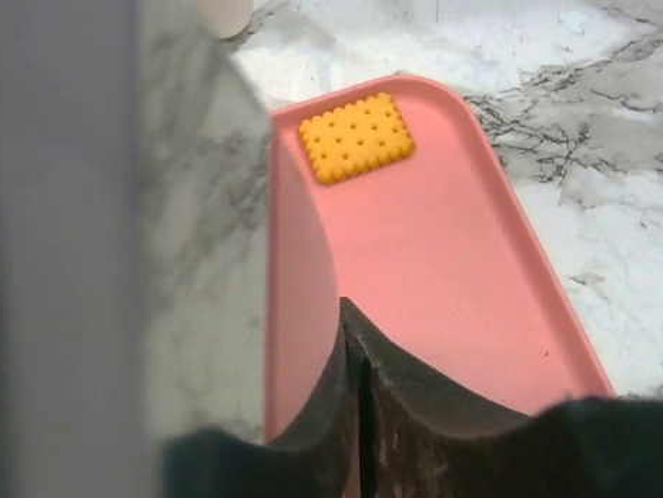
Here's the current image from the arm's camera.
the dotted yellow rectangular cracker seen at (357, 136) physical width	1.9 inches.
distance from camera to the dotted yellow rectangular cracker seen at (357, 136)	10.1 inches.
